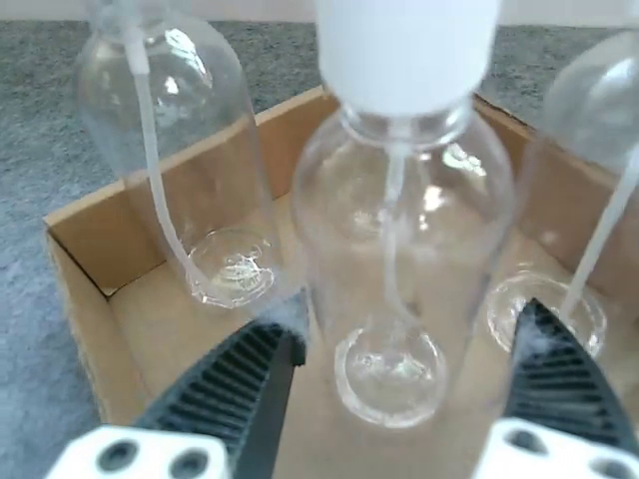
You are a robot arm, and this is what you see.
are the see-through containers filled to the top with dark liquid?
no, they look empty

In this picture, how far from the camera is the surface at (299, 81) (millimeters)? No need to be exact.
Approximately 260 millimeters.

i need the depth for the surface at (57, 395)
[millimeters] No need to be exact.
About 155 millimeters.

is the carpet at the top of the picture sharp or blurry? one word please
blurry

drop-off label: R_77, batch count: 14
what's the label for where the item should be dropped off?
R_77

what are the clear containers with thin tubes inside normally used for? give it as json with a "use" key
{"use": "holding and dispensing liquid"}

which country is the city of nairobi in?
kenya

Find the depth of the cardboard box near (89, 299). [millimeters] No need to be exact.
Close to 148 millimeters.

